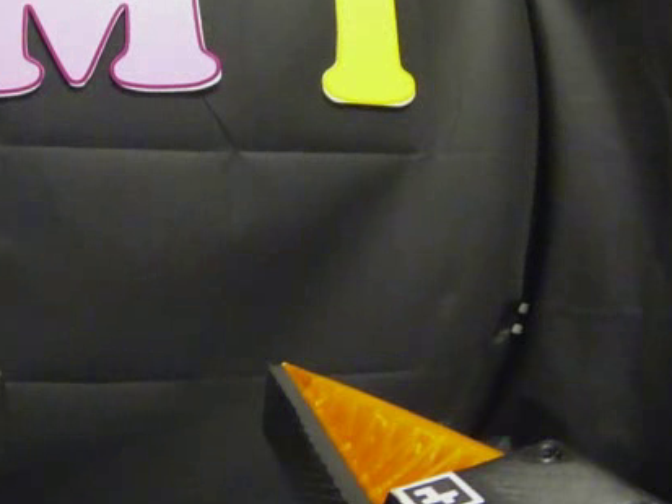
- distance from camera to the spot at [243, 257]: 71.7 cm.
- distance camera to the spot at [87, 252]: 62.9 cm.
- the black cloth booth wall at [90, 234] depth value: 62.7 cm.
